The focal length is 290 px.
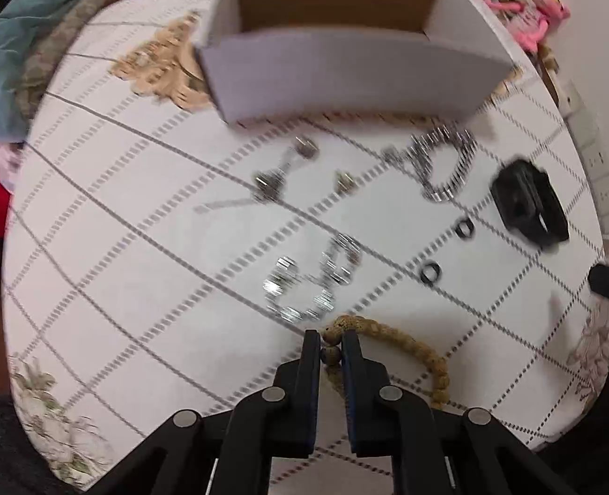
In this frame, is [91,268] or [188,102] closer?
[91,268]

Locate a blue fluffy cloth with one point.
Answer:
(22, 52)

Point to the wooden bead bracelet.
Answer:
[411, 348]

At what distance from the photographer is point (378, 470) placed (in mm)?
130

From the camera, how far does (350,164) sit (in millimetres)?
168

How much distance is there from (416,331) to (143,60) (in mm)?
307

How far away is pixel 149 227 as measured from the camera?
15.9cm

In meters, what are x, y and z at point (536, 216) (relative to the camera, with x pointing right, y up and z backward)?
(0.142, 0.022, -0.135)

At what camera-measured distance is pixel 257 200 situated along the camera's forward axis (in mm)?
163

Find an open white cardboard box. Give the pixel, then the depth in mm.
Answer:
(350, 71), 134 mm

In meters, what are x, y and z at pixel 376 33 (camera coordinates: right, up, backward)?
(0.032, 0.103, -0.107)

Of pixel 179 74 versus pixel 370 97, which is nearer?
pixel 370 97

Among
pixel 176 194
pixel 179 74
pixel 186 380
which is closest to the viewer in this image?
pixel 186 380

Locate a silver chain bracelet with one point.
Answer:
(443, 162)

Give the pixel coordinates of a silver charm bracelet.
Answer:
(310,280)

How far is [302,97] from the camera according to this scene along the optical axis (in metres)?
0.156

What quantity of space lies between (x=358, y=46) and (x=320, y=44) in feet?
0.061

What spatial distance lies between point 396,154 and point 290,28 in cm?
14.7

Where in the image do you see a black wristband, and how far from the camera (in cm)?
[530,207], 13.5 cm

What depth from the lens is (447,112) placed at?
0.558ft

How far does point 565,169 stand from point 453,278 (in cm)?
17.7

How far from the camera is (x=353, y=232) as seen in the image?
0.523ft

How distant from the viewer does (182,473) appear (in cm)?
4.3
